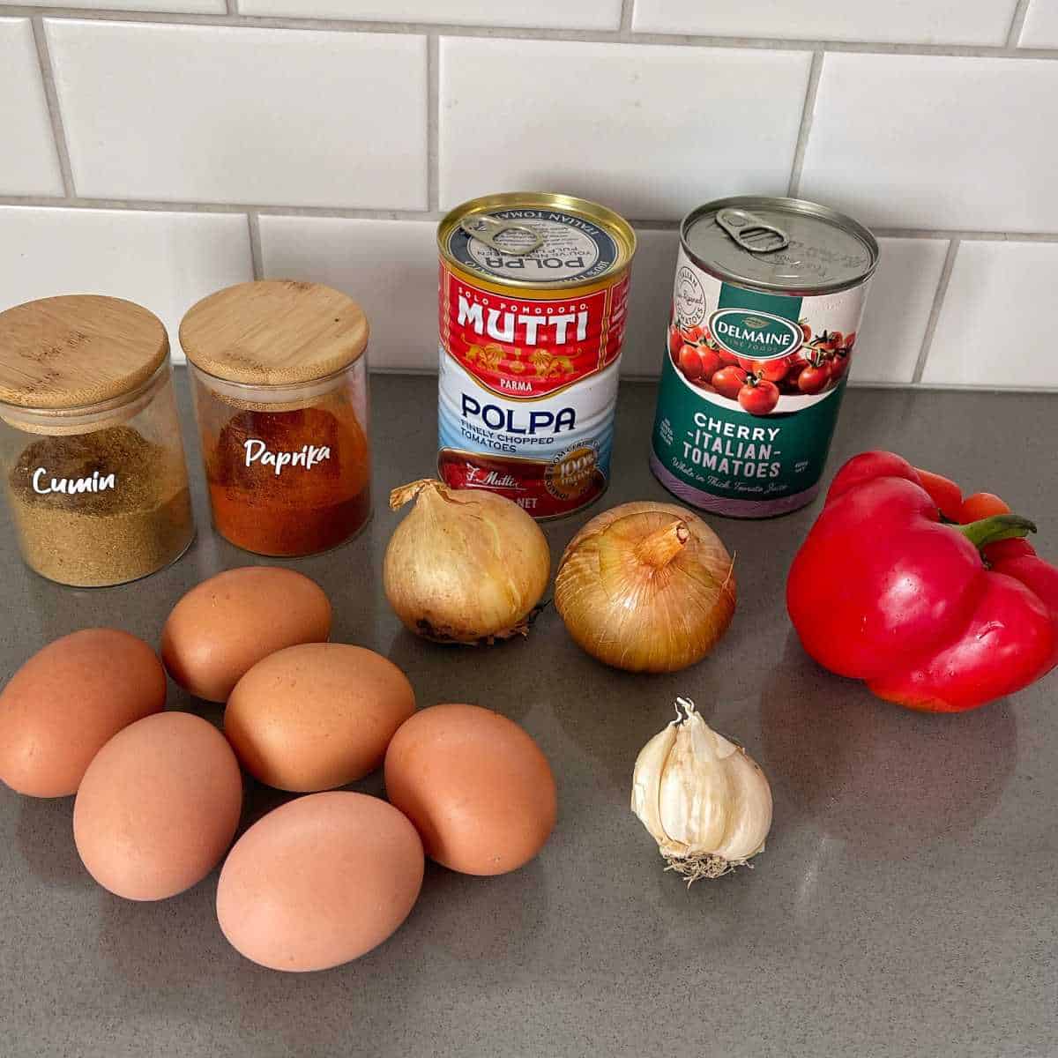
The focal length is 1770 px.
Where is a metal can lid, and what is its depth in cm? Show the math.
Pixel: (779, 245)
Edges: (681, 231), (877, 258)
Size in the image = √((877 − 681)² + (258 − 231)²) = 198 px
Physical size ≈ 7.5 cm
Depth = focal length × physical size ÷ size in the image = 1770 × 7.5 ÷ 198 = 67.0 cm
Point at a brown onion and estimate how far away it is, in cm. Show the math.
Pixel: (645, 587)
Edges: (556, 581), (734, 593)
Size in the image = √((734 − 556)² + (593 − 581)²) = 178 px
Physical size ≈ 6.2 cm
Depth = focal length × physical size ÷ size in the image = 1770 × 6.2 ÷ 178 = 61.7 cm
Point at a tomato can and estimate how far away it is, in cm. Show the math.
Pixel: (532, 347)
Edges: (525, 509), (535, 195)
Size in the image = √((535 − 525)² + (509 − 195)²) = 314 px
Physical size ≈ 11.6 cm
Depth = focal length × physical size ÷ size in the image = 1770 × 11.6 ÷ 314 = 65.4 cm
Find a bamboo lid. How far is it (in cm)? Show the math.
Pixel: (273, 332)
Edges: (180, 337), (366, 328)
Size in the image = √((366 − 180)² + (337 − 328)²) = 186 px
Physical size ≈ 6.7 cm
Depth = focal length × physical size ÷ size in the image = 1770 × 6.7 ÷ 186 = 63.8 cm
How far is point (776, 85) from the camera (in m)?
0.682
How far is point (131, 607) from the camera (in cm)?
64.7
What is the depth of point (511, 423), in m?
0.657
